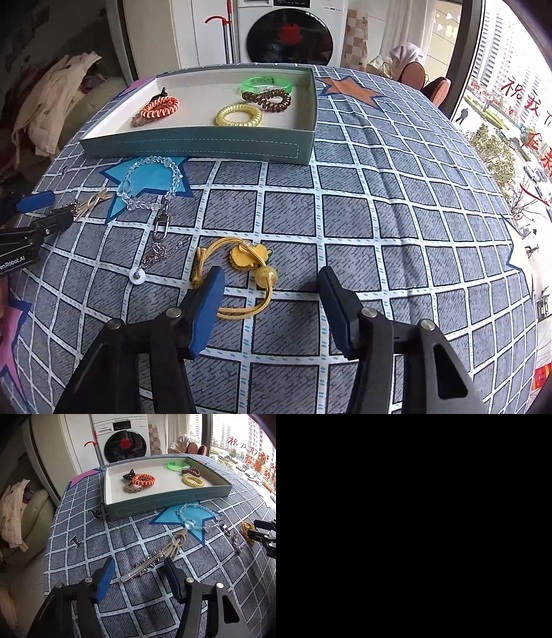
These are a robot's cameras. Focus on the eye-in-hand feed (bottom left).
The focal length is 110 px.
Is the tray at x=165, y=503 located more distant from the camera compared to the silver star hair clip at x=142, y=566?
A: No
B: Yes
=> B
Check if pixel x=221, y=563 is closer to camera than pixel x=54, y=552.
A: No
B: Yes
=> B
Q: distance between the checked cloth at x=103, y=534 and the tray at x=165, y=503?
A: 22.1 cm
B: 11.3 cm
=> B
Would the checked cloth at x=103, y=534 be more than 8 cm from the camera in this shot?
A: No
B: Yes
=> B
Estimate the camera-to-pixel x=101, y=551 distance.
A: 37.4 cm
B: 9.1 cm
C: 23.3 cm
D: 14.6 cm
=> D
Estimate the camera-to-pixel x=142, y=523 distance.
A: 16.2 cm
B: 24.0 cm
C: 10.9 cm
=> A
